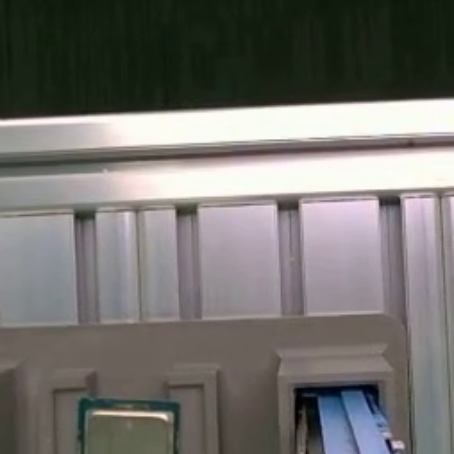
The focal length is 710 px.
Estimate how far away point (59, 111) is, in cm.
109.1
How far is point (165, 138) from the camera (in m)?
0.273
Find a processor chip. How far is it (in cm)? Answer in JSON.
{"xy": [127, 438], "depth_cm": 25.1}
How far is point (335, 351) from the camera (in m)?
0.265
